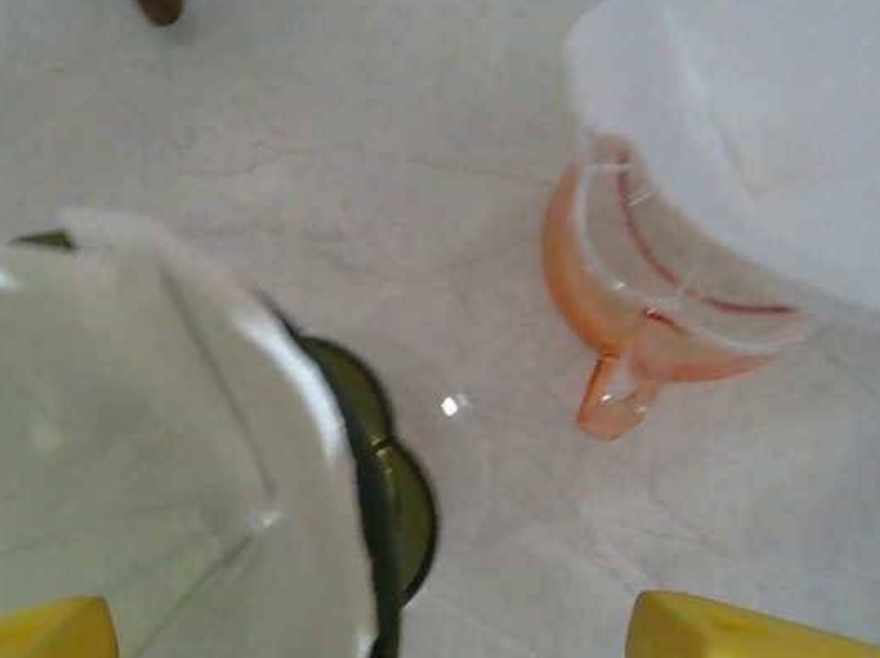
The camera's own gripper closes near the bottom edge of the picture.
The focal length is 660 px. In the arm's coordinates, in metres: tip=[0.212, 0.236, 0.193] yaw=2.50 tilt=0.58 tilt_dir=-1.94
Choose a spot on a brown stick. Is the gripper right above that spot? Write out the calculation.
Brown stick: pixel (166, 15)
Where the gripper would land: (368, 630)
Gap right in the image ~ -0.114 m
Gap up in the image ~ 0.214 m
Image right, in the arm's axes = (cos(yaw), sin(yaw)) = (cos(2.50), sin(2.50)) = (-0.801, 0.598)
Image up, in the arm's axes = (-sin(yaw), cos(yaw)) = (-0.598, -0.801)
Move = gap right * image right + gap up * image up = -0.114 * (-0.801, 0.598) + 0.214 * (-0.598, -0.801) = (-0.037, -0.240) m
Goal = tip + move = (0.212, 0.236) + (-0.037, -0.240) = (0.175, -0.004) m
Distance to move = sqrt((-0.037)**2 + (-0.240)**2) = 0.243 m
Lined up (within 0.02 m)? 0.243 >= 0.02, so no
